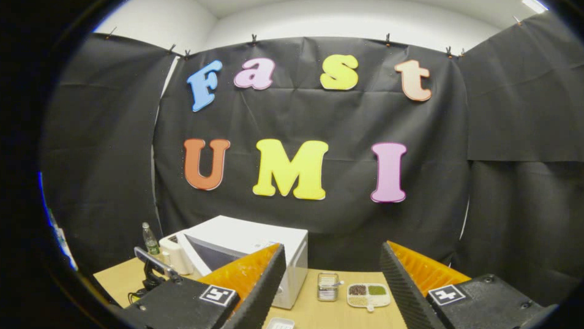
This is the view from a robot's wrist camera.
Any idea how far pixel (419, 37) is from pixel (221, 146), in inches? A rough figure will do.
approx 54 in
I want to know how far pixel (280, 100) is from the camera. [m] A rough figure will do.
Its depth is about 0.97 m.
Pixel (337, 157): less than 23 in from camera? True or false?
false
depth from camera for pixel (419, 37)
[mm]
Looks like 757 mm.
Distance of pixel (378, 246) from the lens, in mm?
Pixel (378, 246) sits about 813 mm away.
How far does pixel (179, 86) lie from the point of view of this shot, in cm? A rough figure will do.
109 cm or so.
